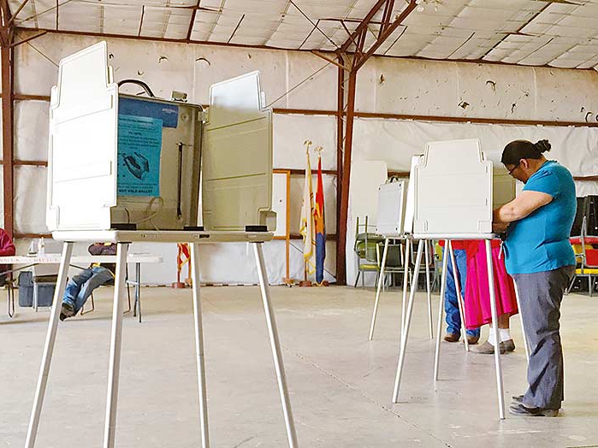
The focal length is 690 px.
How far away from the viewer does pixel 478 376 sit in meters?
4.11

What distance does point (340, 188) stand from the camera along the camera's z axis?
11.3 m

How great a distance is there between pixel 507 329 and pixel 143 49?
772 cm

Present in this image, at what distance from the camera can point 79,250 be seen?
1029 centimetres

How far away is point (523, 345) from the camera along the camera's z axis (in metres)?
5.31

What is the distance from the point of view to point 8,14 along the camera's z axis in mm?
9583

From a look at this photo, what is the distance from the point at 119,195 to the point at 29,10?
341 inches

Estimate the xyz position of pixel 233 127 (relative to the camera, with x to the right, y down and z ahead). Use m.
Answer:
(-0.22, -0.33, 2.35)

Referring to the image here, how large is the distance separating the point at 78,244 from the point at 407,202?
687 cm

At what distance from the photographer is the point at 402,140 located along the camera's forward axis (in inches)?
455

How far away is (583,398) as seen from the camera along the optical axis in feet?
11.8

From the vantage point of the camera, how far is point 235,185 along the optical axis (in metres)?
2.35

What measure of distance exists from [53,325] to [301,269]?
9.04 meters

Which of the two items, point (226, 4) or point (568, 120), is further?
point (568, 120)

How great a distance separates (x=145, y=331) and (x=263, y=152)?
3.91m

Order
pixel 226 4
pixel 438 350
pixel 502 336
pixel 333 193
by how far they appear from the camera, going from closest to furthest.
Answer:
1. pixel 438 350
2. pixel 502 336
3. pixel 226 4
4. pixel 333 193

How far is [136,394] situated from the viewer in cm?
359

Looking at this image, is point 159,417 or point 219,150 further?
point 159,417

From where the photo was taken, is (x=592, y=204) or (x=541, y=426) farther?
(x=592, y=204)

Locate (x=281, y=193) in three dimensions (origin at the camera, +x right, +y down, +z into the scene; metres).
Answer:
(-0.27, -0.48, 10.96)

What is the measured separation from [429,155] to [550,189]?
23.1 inches

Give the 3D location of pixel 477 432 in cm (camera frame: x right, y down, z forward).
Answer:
(77, 89, 298)

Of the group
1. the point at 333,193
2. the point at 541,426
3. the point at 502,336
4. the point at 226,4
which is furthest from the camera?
the point at 333,193
